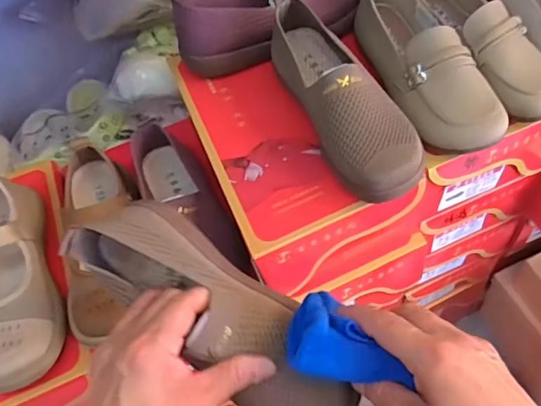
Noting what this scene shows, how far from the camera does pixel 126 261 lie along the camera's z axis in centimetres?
41.8

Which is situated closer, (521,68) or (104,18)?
(521,68)

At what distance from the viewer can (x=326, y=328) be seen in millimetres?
309

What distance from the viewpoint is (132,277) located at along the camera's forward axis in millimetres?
412

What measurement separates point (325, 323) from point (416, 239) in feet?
0.924

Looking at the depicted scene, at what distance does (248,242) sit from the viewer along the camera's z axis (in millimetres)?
462

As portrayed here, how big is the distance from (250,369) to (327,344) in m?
0.058

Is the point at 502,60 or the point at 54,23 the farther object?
the point at 54,23

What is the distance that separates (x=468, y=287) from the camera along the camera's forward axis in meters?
0.851

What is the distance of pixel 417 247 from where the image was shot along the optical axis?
0.560 metres

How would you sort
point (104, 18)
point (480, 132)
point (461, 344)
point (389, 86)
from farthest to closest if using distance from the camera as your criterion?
point (104, 18) → point (389, 86) → point (480, 132) → point (461, 344)

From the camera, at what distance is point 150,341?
308mm

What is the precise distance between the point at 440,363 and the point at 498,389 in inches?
1.44

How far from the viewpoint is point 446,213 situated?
56.8 centimetres

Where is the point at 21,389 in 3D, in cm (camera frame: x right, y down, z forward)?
(-24.3, 18.4, 50.9)

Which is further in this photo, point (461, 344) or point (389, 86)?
point (389, 86)

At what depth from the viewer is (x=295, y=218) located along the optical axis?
0.474 metres

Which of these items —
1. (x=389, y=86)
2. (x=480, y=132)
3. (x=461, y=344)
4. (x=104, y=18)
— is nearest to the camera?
(x=461, y=344)

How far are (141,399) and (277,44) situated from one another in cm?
36.6

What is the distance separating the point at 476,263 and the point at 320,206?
1.370 ft

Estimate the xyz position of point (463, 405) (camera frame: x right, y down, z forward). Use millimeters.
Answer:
(106, 112, 260)

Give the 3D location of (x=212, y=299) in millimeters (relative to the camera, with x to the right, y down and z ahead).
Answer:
(-39, 66, 339)

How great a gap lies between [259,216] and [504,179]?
0.992 ft
